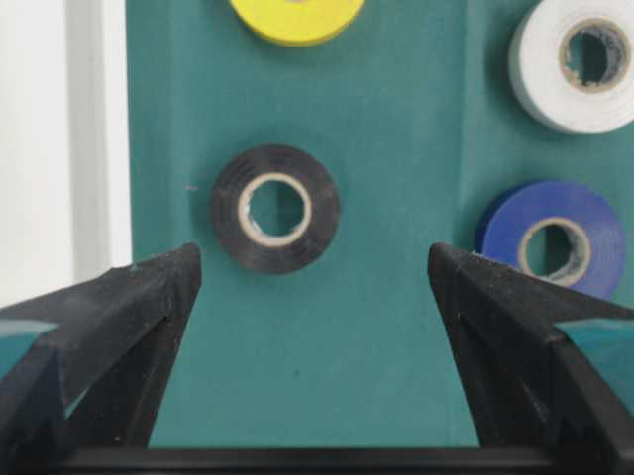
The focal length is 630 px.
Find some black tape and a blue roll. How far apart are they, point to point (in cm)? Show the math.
Black tape: pixel (323, 211), depth ≈ 32.2 cm
Blue roll: pixel (594, 213), depth ≈ 32.4 cm
Gap across the image ≈ 14.0 cm
Depth gap = 32.4 - 32.2 = 0.2 cm
Distance = √(gap across the image² + depth gap²) = √(14.0² + 0.2²) = 14.0 cm
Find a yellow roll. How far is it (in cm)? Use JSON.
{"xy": [297, 26], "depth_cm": 31.2}
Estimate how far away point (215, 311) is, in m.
0.345
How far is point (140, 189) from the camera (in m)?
0.337
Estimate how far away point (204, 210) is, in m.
0.339
